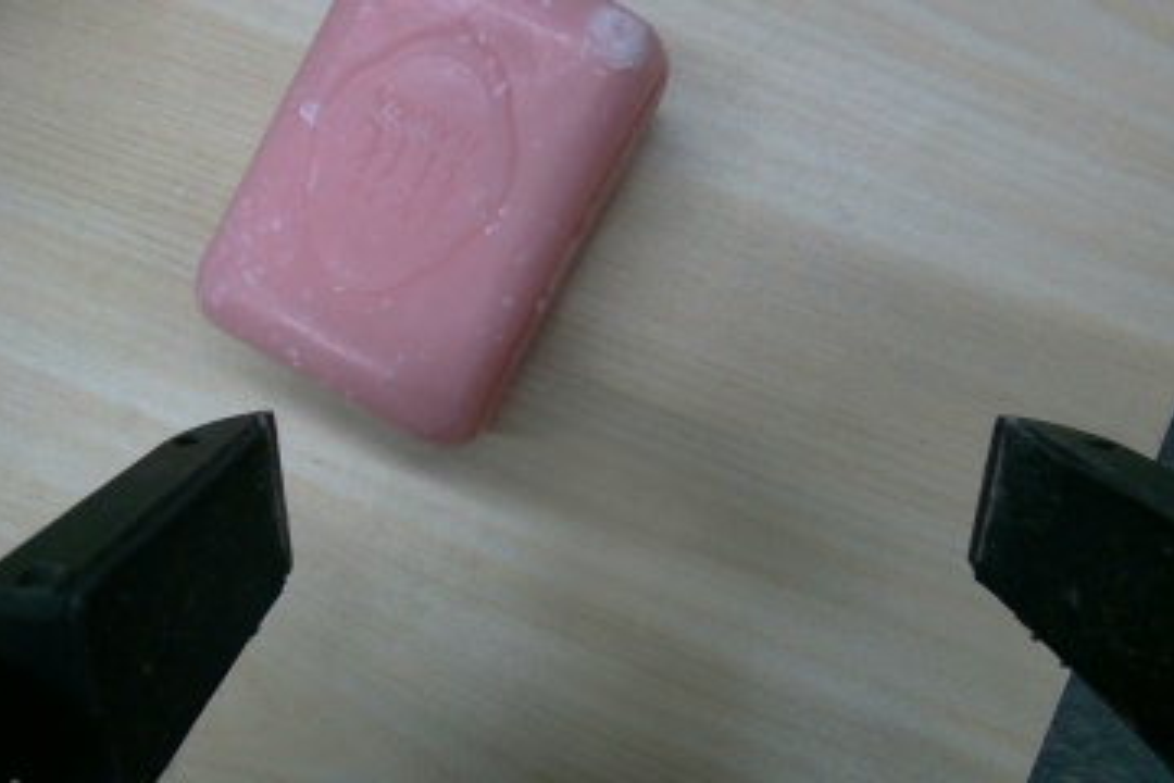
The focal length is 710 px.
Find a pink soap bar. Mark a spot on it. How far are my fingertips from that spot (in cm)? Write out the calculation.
Where the fingertips would meet: at (622, 432), depth ~ 11.2 cm
Pink soap bar: at (464, 115), depth ~ 11.1 cm
Ahead = object depth - fingertip depth = 11.1 - 11.2 = -0.1 cm
Right of the fingertips ~ -2.5 cm
Down from the fingertips ~ -4.9 cm
Straight-line distance = sqrt(ahead**2 + right**2 + down**2) = sqrt((-0.1)**2 + (-2.5)**2 + (-4.9)**2) = 5.5 cm
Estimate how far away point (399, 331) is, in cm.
11.2
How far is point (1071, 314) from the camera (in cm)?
13.2
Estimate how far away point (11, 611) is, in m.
0.054
